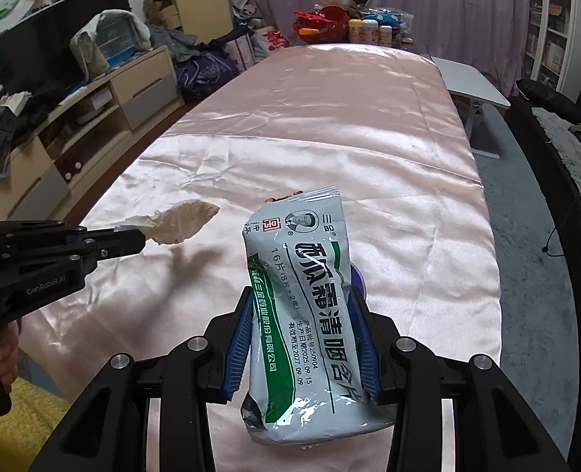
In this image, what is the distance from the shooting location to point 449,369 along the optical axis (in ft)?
0.22

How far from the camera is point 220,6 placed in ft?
4.87

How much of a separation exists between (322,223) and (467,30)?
7.653 ft

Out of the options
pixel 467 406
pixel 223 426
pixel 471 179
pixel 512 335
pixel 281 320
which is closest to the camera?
pixel 467 406

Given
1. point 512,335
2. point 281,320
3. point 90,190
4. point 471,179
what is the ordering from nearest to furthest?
point 281,320, point 471,179, point 512,335, point 90,190

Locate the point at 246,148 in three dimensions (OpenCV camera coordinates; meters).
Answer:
(-0.063, -0.122, 0.358)

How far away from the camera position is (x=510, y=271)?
56.8cm

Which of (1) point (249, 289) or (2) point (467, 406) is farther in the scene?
(1) point (249, 289)

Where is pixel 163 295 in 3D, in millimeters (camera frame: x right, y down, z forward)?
(-120, 56, 228)

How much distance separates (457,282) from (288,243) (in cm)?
17.2

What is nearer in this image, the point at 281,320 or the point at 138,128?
the point at 281,320

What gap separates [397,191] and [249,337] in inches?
9.16

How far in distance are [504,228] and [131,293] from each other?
0.96 m

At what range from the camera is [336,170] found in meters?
0.30

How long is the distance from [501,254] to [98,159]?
1.85m

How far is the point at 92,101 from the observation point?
994mm

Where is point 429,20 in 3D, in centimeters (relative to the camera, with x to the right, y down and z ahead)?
(103.8, -163.4, 131.3)

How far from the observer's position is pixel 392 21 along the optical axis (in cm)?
70.6

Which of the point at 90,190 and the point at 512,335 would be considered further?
the point at 90,190

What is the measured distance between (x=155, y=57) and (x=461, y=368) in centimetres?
185.6

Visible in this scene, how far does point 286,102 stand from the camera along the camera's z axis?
0.44 m

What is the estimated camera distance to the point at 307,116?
1.301 feet

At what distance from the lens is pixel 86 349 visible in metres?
0.19
